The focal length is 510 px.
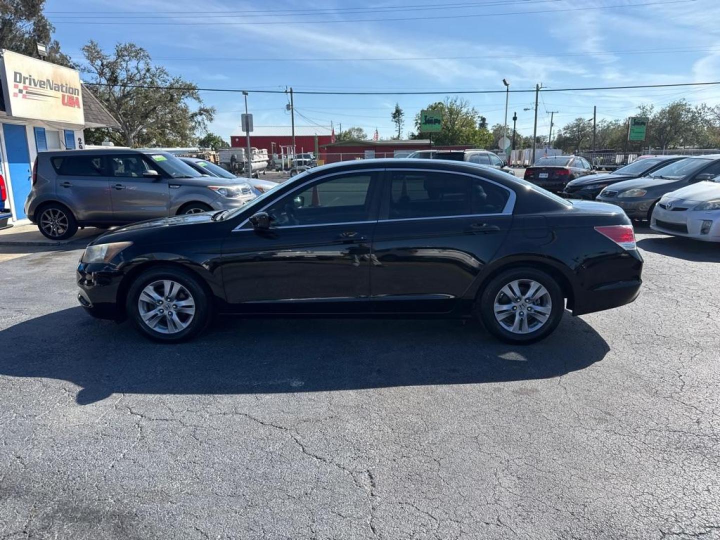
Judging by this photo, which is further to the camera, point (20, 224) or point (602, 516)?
point (20, 224)

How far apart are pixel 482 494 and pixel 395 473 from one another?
19.2 inches

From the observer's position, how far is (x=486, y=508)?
103 inches

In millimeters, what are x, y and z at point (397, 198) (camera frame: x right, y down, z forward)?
(339, -653, 4656)

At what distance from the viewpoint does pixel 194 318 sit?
4.74m

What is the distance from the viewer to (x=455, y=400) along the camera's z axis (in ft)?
12.2

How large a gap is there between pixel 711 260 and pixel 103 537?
355 inches

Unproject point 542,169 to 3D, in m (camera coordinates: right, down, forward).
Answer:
(6.04, -3.34, 16.95)

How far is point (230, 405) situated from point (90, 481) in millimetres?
1023

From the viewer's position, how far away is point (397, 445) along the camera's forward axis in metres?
3.18

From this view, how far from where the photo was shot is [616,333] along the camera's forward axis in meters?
5.04

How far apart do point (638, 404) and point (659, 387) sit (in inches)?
15.9

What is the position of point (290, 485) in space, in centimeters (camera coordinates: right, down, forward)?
(-38, 118, 281)

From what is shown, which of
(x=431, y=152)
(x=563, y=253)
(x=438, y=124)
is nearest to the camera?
(x=563, y=253)

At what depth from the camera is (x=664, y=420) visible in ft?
11.3

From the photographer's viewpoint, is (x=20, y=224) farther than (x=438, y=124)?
No

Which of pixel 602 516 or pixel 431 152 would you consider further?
pixel 431 152

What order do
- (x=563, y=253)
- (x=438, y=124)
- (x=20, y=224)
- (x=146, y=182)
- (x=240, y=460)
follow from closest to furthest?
(x=240, y=460), (x=563, y=253), (x=146, y=182), (x=20, y=224), (x=438, y=124)

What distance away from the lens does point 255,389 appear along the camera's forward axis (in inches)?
154

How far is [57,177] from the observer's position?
33.4 feet

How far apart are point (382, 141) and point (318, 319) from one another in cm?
6127

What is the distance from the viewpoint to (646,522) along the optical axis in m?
2.51

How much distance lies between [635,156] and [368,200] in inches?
1628
